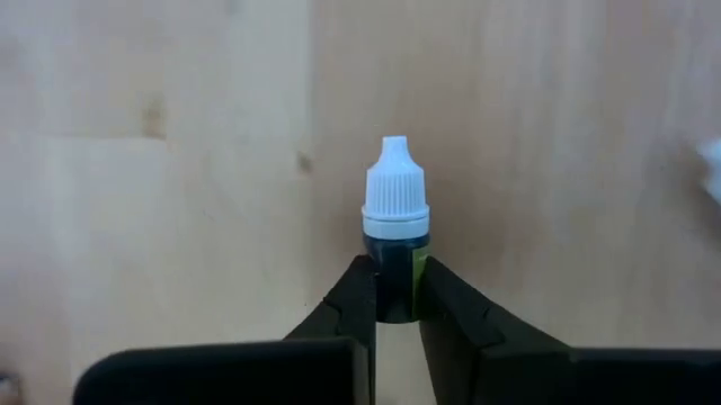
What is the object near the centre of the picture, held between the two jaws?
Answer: A small dropper bottle
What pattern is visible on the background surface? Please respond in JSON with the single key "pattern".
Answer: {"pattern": "wood grain"}
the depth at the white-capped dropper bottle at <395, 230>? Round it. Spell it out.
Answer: nine centimetres
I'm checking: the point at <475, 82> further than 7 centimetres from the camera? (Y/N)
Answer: Y
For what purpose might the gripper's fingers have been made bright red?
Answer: The gripper's fingers are black, not bright red.
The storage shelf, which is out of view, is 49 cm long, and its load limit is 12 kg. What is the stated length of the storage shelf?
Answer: The storage shelf is stated to be 49 cm long.
